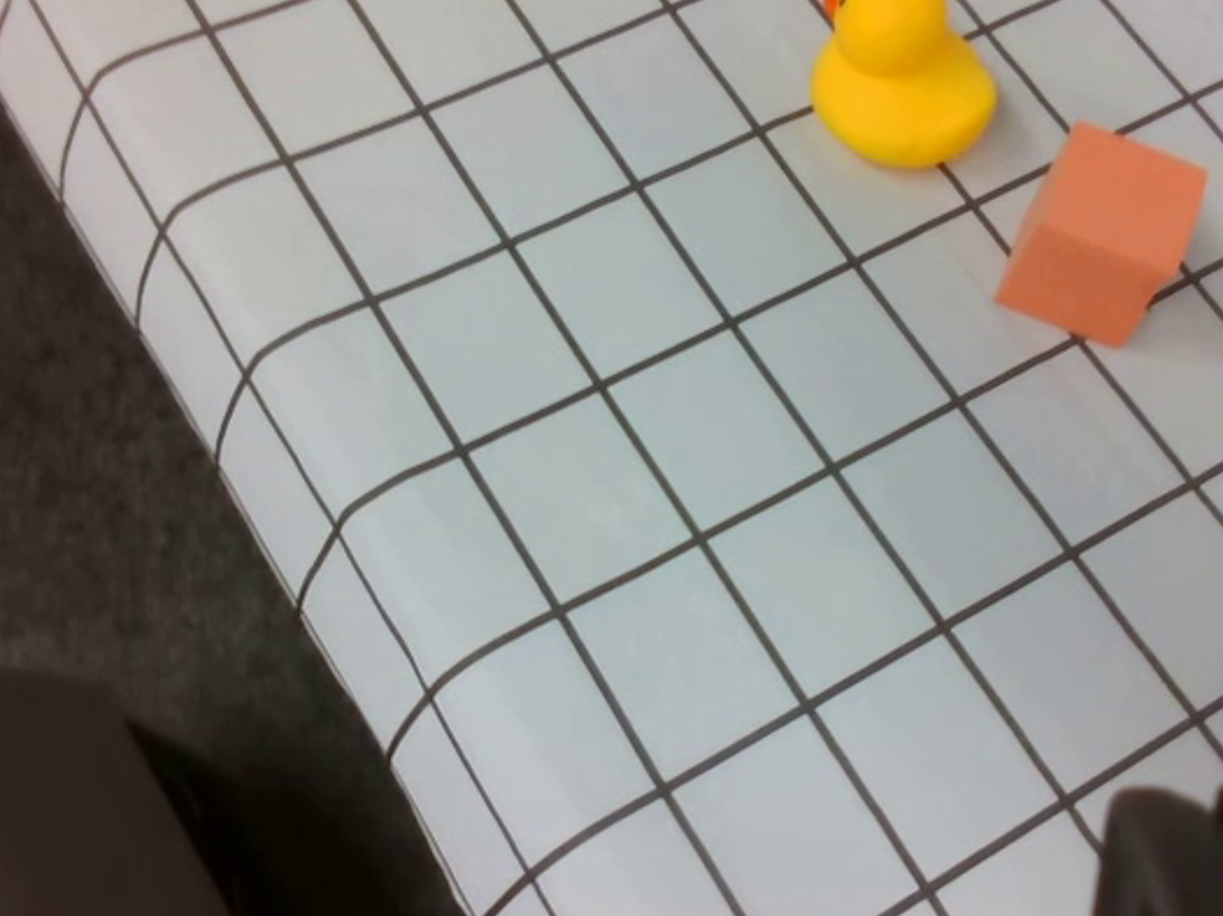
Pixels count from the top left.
Q: How broad is the orange cube at (1103, 238) in cm? Reply in plain English.
A: The estimated width of the orange cube at (1103, 238) is 3.8 centimetres.
